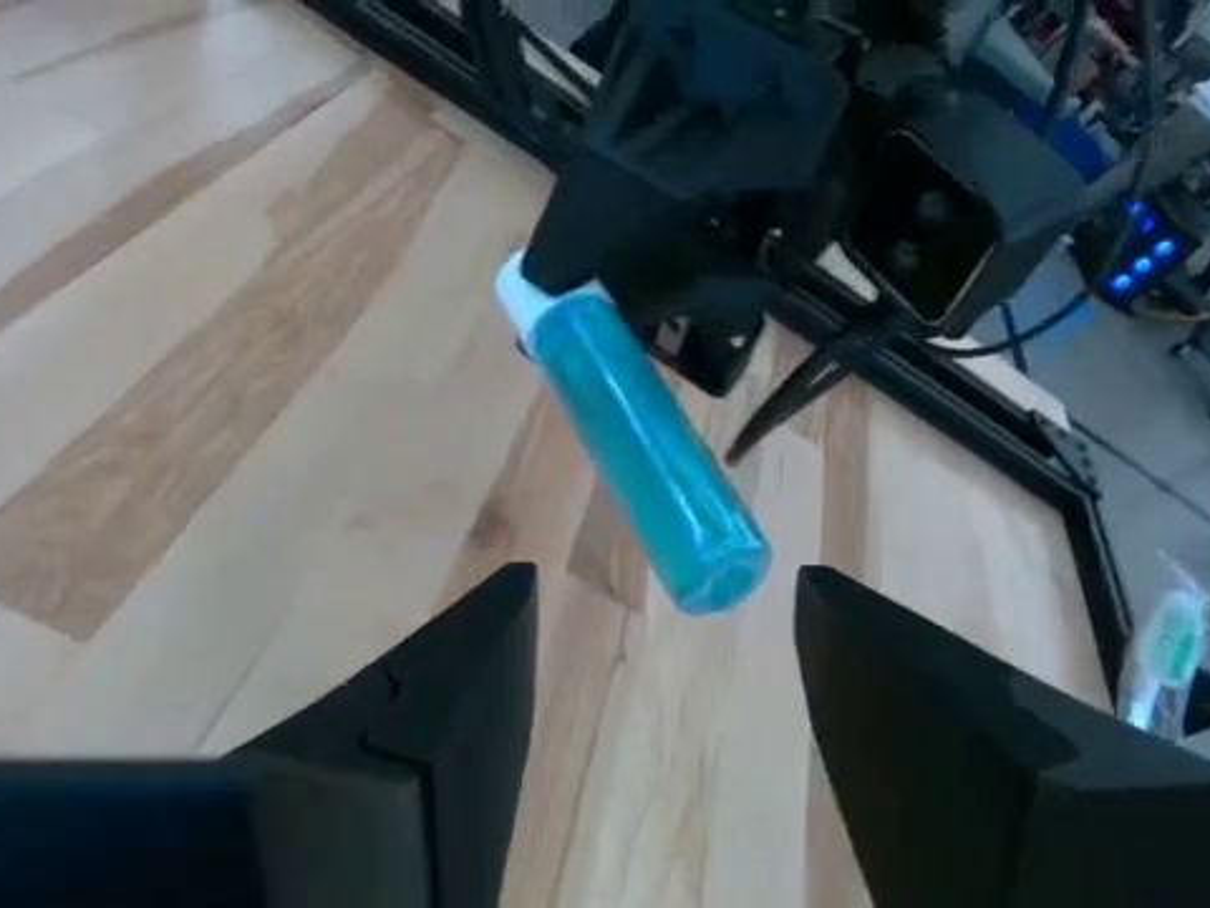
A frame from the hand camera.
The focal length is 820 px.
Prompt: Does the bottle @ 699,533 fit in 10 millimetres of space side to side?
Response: Nope.

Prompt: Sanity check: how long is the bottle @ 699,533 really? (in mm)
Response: Taking its longest dimension, the bottle @ 699,533 measures about 77 millimetres.

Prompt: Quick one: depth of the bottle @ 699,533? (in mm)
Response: From the viewpoint of this photo, the bottle @ 699,533 is 149 millimetres away.

